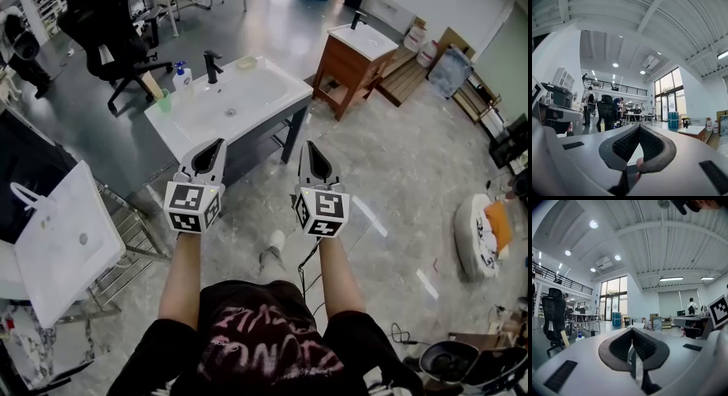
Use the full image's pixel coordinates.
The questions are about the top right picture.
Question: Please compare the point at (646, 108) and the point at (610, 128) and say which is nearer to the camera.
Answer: point at (610, 128)

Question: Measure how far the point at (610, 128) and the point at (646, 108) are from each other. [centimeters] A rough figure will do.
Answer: 674

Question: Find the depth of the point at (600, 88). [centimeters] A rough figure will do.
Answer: 649

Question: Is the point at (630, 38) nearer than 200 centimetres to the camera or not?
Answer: yes

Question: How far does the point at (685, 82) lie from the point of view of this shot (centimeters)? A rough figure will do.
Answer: 306

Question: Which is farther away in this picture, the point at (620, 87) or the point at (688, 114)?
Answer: point at (620, 87)

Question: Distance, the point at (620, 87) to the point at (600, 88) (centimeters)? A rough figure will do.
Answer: 222

